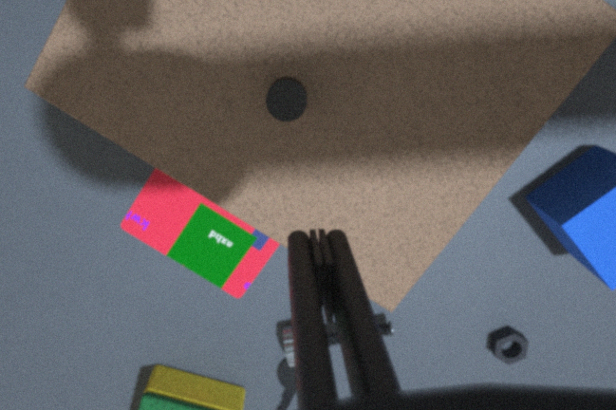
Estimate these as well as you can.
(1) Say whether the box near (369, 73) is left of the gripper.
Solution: No
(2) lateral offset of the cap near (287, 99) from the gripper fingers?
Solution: Left by 0.4 centimetres
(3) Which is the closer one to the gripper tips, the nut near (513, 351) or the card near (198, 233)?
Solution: The card
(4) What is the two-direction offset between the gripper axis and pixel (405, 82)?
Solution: Right by 5.1 centimetres, up by 2.8 centimetres
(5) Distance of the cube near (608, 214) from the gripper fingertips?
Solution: 21.0 centimetres
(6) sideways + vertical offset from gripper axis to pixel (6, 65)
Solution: Left by 15.7 centimetres, up by 3.1 centimetres
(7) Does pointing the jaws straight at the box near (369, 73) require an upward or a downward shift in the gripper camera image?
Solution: Up
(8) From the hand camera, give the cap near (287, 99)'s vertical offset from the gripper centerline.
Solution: Up by 2.2 centimetres
